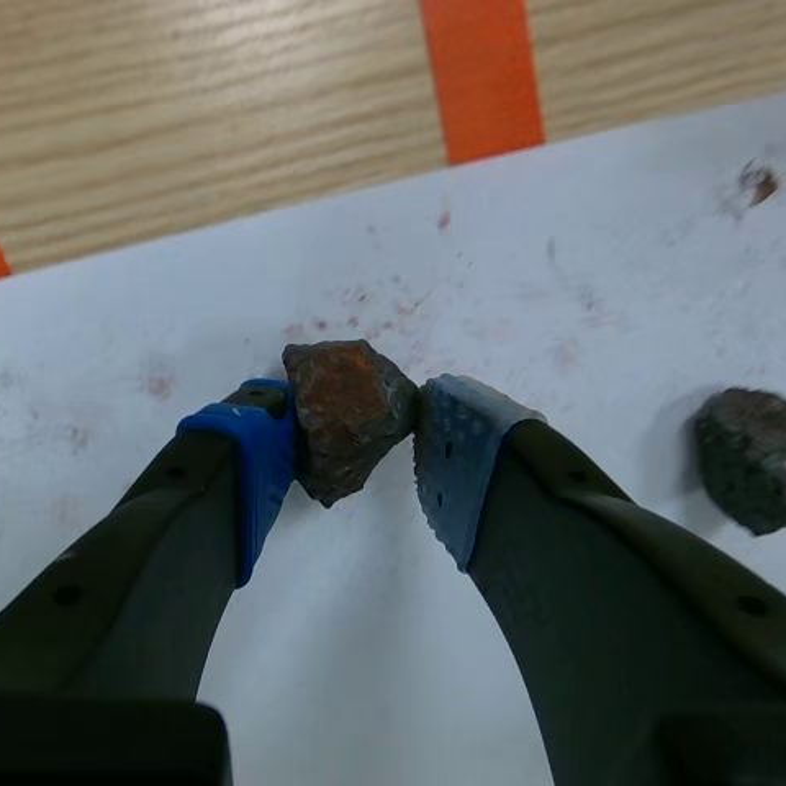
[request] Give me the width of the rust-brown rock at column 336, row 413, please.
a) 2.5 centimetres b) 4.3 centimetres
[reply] a
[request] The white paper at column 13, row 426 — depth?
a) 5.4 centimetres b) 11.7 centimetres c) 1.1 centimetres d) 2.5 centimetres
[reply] b
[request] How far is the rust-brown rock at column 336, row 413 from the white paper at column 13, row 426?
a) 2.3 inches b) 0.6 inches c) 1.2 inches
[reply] a
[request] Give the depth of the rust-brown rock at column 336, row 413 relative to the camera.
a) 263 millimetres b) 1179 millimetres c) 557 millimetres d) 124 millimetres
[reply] d
